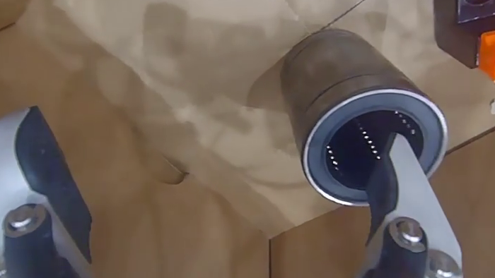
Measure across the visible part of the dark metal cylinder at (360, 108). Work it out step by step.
True size ≈ 4.5 cm
Edge pixels: (295, 139), (413, 84)
Size in pixels = √((413 - 295)² + (139 - 84)²) = 130 px
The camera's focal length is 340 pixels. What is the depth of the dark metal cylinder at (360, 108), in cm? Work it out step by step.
Distance from the camera = focal length × true size / size in pixels = 340 × 4.5 / 130 = 11.8 cm
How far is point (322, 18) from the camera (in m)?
0.164
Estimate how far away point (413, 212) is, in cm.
9.2
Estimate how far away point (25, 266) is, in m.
0.074
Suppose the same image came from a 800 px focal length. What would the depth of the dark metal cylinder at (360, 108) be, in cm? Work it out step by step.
Distance from the camera = focal length × true size / size in pixels = 800 × 4.5 / 130 = 27.7 cm
